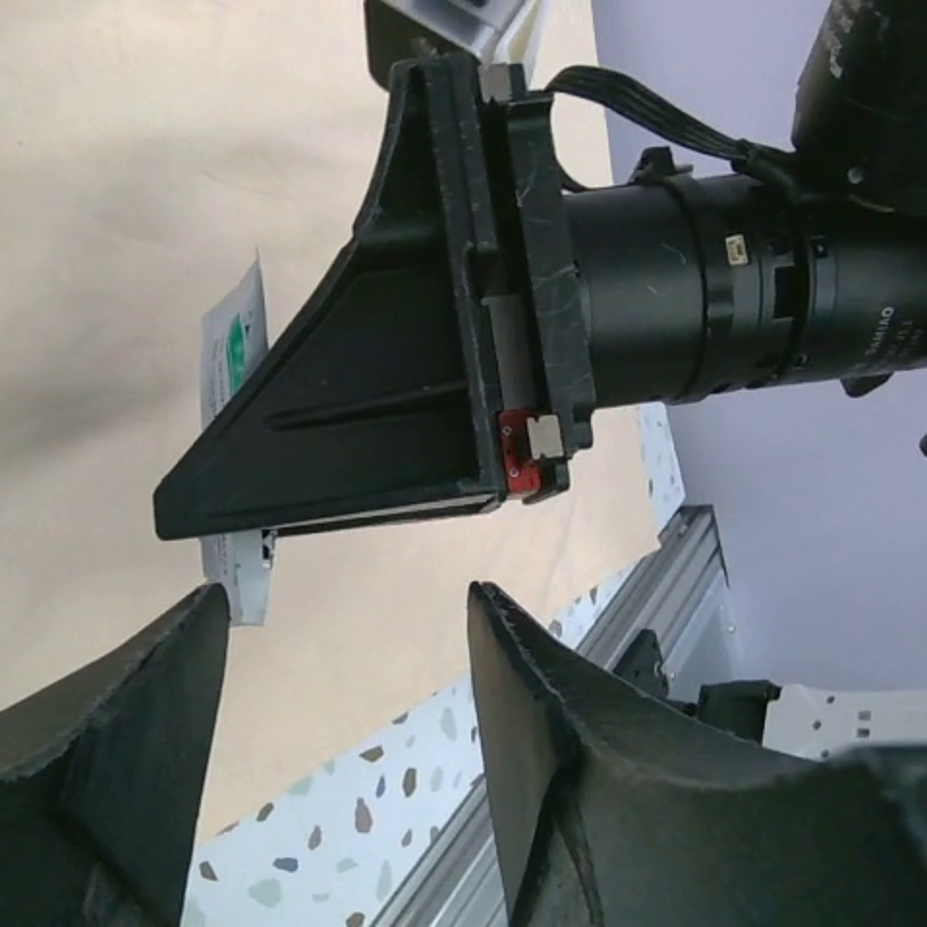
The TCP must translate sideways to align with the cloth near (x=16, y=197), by 13.0 centimeters to the left.
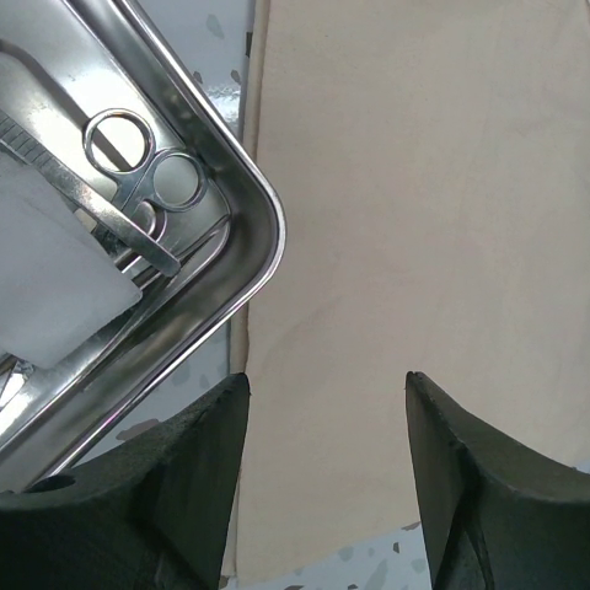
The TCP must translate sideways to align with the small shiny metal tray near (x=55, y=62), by 10.5 centimeters to the left.
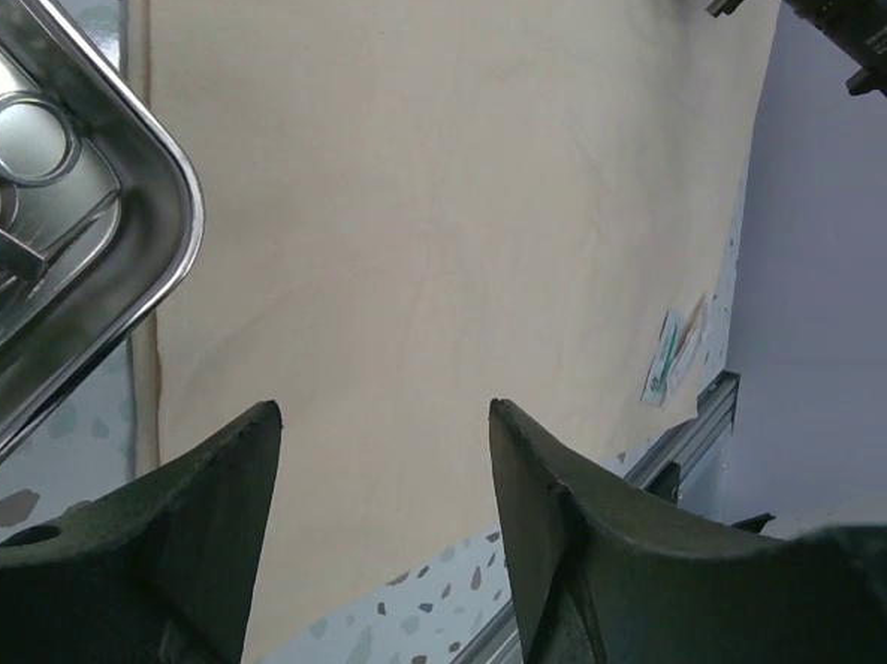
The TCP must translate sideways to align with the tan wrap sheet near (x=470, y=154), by 3.8 centimeters to the right.
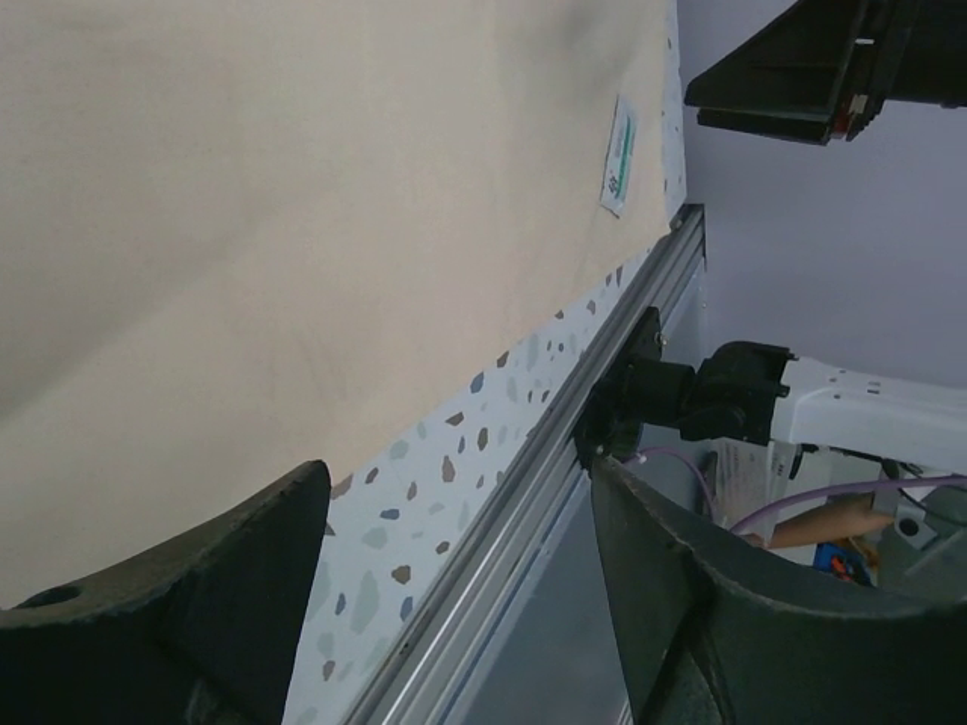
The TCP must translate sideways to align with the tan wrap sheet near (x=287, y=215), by 7.5 centimeters to the left.
